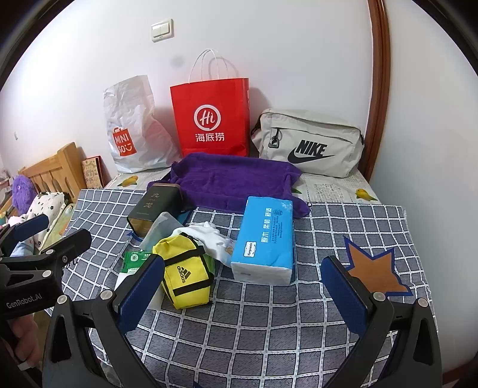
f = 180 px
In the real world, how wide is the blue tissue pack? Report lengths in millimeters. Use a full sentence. In reality, the blue tissue pack is 84 mm wide.
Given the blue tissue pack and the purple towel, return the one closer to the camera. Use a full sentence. Measured from the camera, the closer of the blue tissue pack and the purple towel is the blue tissue pack.
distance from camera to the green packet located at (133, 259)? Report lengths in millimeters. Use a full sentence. From the lens, the green packet located at (133, 259) is about 294 mm away.
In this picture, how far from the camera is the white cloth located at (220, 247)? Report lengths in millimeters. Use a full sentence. Seen from the camera, the white cloth located at (220, 247) lies at a depth of 271 mm.
